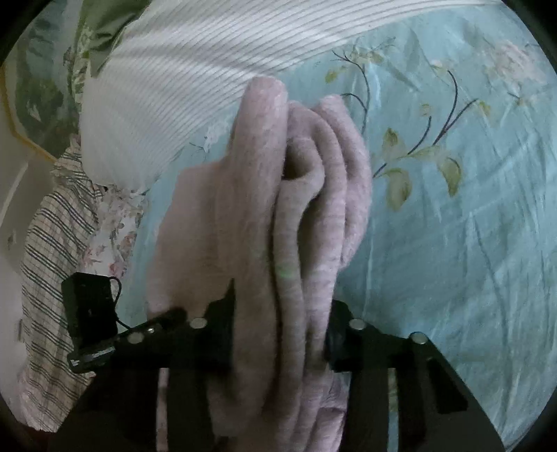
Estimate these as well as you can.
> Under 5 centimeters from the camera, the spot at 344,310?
Nope.
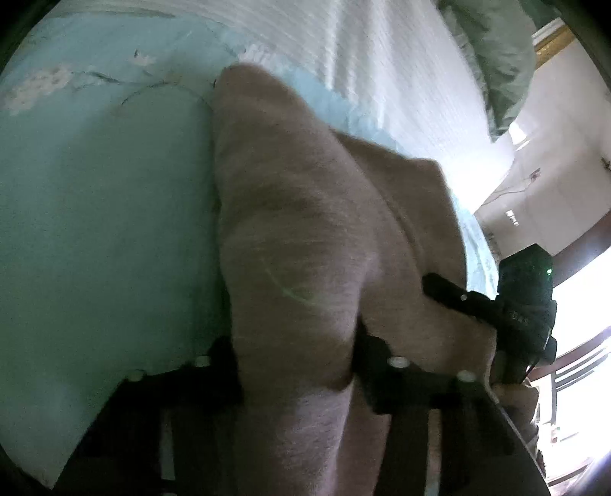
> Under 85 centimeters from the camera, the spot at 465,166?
Yep.
